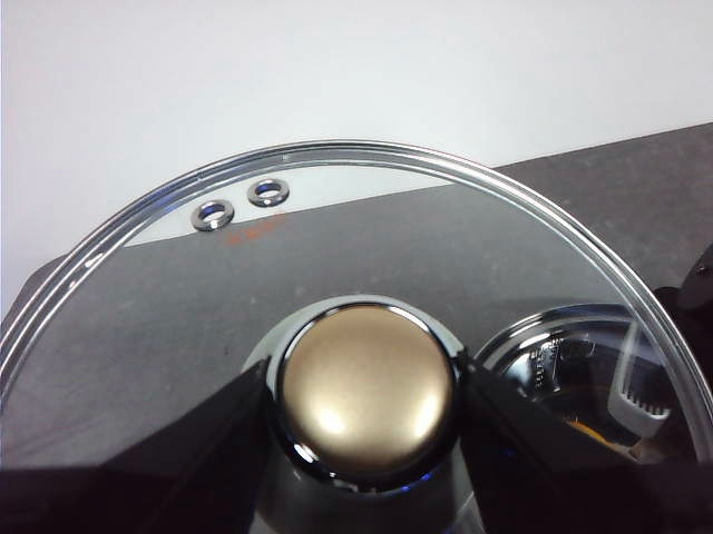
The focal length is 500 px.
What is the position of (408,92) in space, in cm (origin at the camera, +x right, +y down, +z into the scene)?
(6.4, -25.9, 74.8)

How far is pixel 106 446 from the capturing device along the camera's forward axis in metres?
0.553

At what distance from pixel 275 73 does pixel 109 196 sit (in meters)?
0.323

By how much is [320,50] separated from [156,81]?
225 millimetres

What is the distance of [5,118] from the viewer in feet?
2.253

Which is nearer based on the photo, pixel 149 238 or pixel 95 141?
pixel 95 141

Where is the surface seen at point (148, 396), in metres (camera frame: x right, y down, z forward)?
(-0.254, 0.152, 0.597)

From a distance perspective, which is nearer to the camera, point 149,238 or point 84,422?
point 84,422

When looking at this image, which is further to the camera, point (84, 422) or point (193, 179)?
point (84, 422)

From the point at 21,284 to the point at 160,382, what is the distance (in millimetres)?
422

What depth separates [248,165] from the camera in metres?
0.179

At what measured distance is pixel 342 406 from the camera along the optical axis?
4.04 inches

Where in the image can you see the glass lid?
[368,238]

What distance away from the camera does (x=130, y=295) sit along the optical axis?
753 mm

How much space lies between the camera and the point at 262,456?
11.0 centimetres

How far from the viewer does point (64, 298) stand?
15.8 centimetres

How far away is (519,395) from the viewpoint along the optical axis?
0.105 m

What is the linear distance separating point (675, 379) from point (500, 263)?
522 mm
